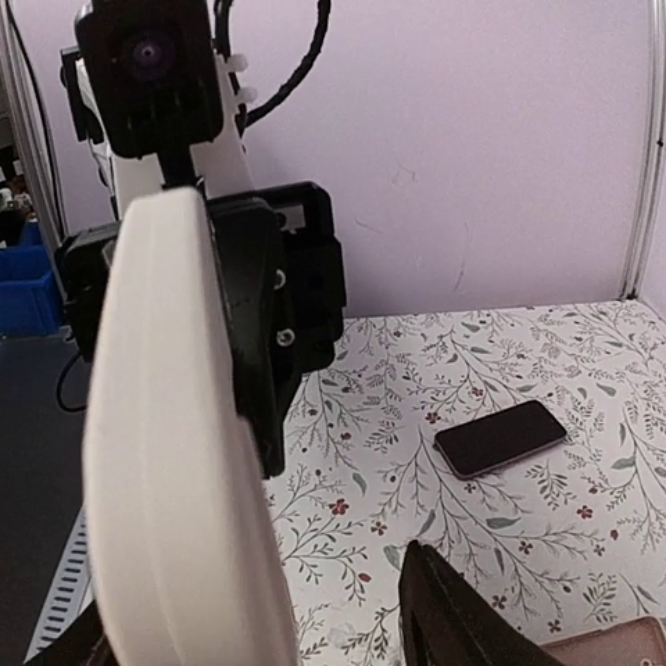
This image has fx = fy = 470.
Splitting the photo into two halves along a vertical line through the gripper, is the phone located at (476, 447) found in the right or left part?
Answer: right
To keep the phone in the shot while discarding one half, left or right, which half goes?
Answer: left
